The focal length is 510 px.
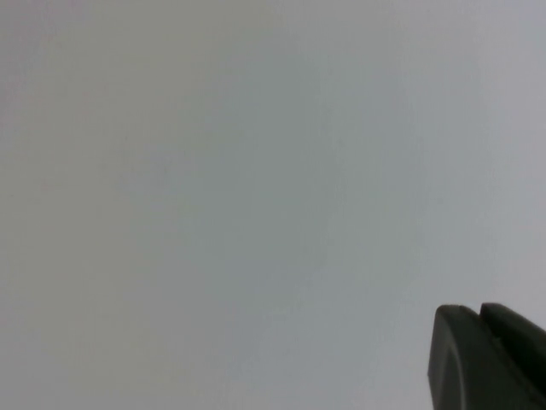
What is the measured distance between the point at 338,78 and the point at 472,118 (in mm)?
106

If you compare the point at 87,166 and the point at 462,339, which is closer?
the point at 462,339

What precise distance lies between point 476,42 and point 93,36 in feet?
0.94

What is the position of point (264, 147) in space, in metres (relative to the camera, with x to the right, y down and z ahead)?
(-0.004, -0.049, 0.390)

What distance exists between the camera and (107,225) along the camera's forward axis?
1.285ft

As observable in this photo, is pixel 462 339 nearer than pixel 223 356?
Yes

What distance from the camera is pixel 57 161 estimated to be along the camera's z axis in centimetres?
39.0

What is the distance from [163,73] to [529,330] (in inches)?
13.52

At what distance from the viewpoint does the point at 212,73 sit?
388mm

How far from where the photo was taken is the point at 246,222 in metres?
0.39

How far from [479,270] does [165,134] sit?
0.26 meters

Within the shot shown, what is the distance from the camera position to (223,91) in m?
0.39

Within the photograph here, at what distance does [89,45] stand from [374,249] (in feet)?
0.87

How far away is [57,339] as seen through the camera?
15.50 inches

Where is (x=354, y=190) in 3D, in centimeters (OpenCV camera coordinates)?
(6.5, -1.7, 39.3)

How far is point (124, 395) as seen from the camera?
395 millimetres

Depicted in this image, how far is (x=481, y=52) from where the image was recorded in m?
0.39

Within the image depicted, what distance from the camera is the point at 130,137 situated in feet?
1.28

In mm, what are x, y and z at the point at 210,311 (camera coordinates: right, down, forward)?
(-46, 76, 396)

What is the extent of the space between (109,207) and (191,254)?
0.07 m
